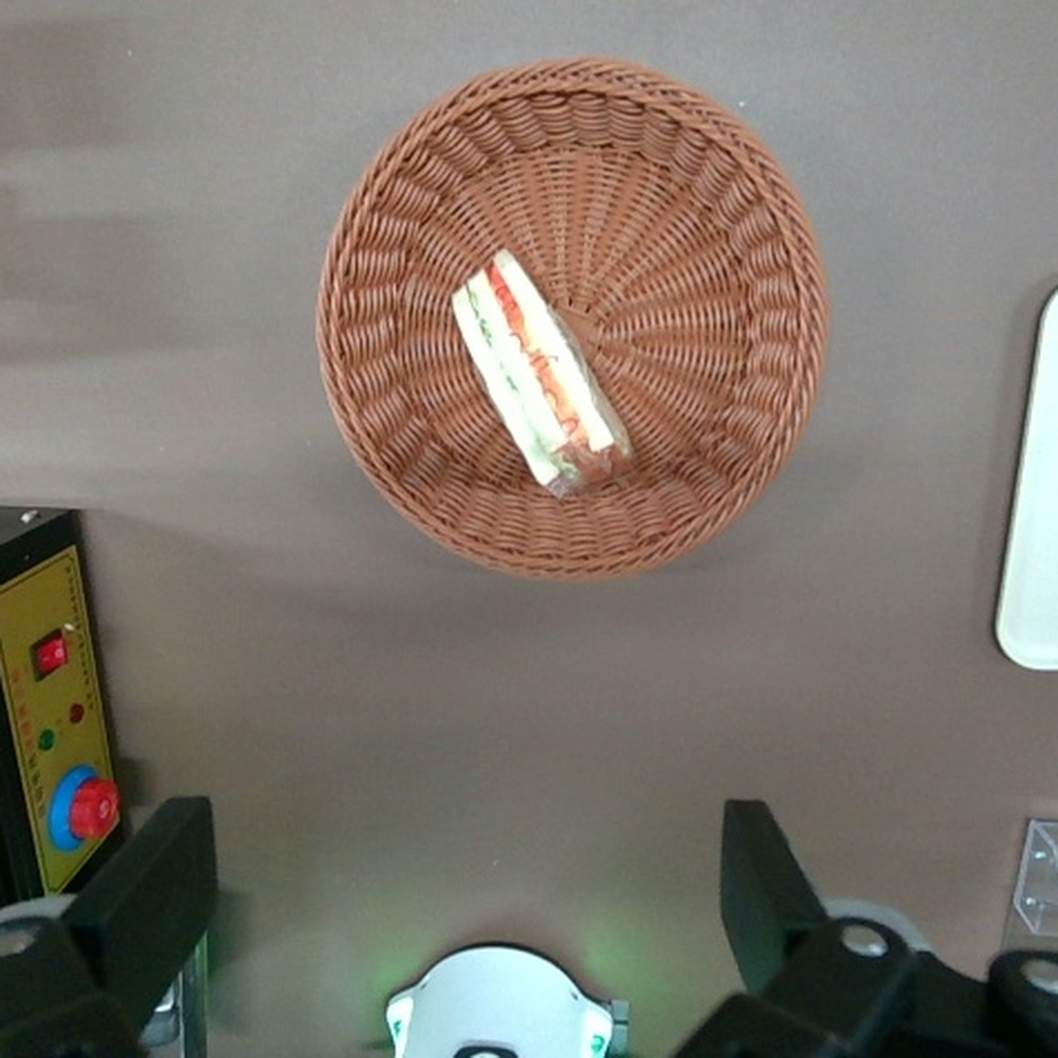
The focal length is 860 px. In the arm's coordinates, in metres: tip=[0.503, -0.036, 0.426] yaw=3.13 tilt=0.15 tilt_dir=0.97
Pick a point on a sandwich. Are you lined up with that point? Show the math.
Sandwich: pixel (534, 372)
Spot straight below the gripper: (558, 475)
Error right in the picture ≈ -0.015 m
Error up in the picture ≈ 0.050 m
Picture right, in the arm's axes = (cos(yaw), sin(yaw)) = (cos(3.13), sin(3.13)) = (-1.000, 0.012)
Picture up, in the arm's axes = (-sin(yaw), cos(yaw)) = (-0.012, -1.000)
Move = error right · picture right + error up · picture up = -0.015 · (-1.000, 0.012) + 0.050 · (-0.012, -1.000) = (0.014, -0.050) m
Goal = tip + move = (0.503, -0.036) + (0.014, -0.050) = (0.517, -0.086) m
Distance to move = √(0.014² + (-0.050)²) = 0.052 m
Lined up (within 0.02 m)? 0.052 ≥ 0.02, so no
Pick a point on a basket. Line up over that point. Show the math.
Basket: pixel (712, 256)
Spot straight below the gripper: (558, 475)
Error right in the picture ≈ 0.087 m
Error up in the picture ≈ 0.110 m
Picture right, in the arm's axes = (cos(yaw), sin(yaw)) = (cos(3.13), sin(3.13)) = (-1.000, 0.012)
Picture up, in the arm's axes = (-sin(yaw), cos(yaw)) = (-0.012, -1.000)
Move = error right · picture right + error up · picture up = 0.087 · (-1.000, 0.012) + 0.110 · (-0.012, -1.000) = (-0.088, -0.109) m
Goal = tip + move = (0.503, -0.036) + (-0.088, -0.109) = (0.415, -0.145) m
Distance to move = √((-0.088)² + (-0.109)²) = 0.140 m
Already lined up (within 0.02 m)? 0.140 ≥ 0.02, so no
